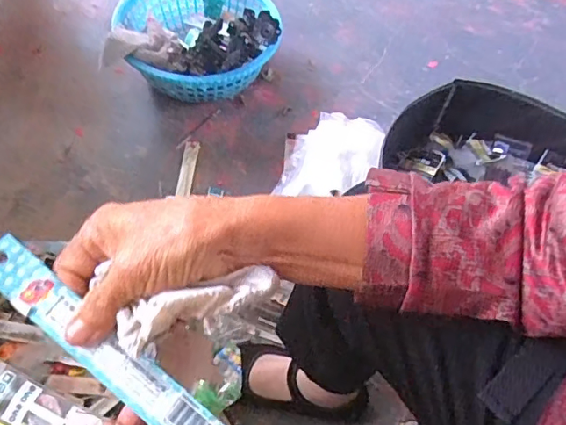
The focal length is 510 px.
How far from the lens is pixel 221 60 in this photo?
986mm

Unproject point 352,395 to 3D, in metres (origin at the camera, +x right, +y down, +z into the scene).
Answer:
(0.087, 0.229, 0.632)

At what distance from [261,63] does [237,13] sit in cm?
21.8

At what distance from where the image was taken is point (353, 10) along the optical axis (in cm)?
125.1

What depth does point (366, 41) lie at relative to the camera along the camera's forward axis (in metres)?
1.197

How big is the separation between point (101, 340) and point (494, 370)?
0.882 feet

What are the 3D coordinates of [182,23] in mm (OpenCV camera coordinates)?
(-225, -422, 1150)

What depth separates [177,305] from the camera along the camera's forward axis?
0.259 m

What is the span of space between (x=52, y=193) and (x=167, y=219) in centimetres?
73.0

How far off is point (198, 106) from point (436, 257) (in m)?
0.805

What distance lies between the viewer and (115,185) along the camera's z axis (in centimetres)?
92.9

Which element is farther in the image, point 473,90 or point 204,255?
point 473,90

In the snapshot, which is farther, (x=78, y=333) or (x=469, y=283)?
(x=469, y=283)

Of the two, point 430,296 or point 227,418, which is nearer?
point 430,296

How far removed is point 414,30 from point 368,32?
0.359ft

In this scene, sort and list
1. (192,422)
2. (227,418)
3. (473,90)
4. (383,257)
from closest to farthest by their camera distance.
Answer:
1. (192,422)
2. (383,257)
3. (227,418)
4. (473,90)

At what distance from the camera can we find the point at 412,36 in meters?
1.194

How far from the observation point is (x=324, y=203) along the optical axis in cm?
30.2

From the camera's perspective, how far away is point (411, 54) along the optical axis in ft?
3.832

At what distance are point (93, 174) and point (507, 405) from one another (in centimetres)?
80.0

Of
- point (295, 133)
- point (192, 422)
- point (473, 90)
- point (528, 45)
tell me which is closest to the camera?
point (192, 422)

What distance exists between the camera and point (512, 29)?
1263 mm

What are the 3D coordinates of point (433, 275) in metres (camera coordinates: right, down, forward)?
(0.092, 0.038, 0.307)
